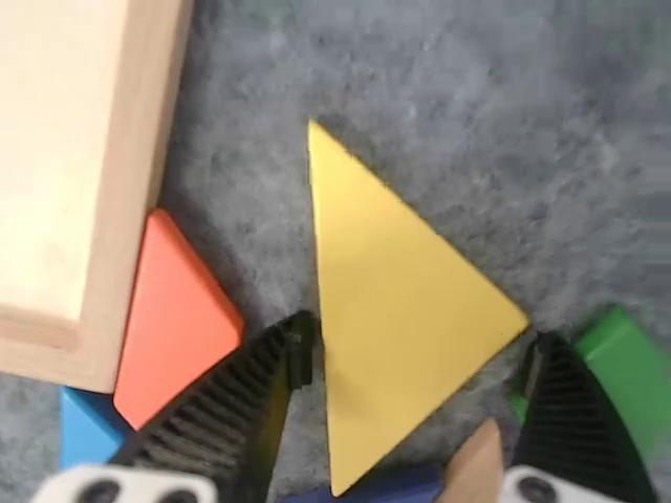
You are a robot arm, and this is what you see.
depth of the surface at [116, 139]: 10.3 cm
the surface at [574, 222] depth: 11.3 cm
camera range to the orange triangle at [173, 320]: 11.3 cm
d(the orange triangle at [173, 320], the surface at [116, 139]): 4.2 cm
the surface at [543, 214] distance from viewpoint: 11.2 cm
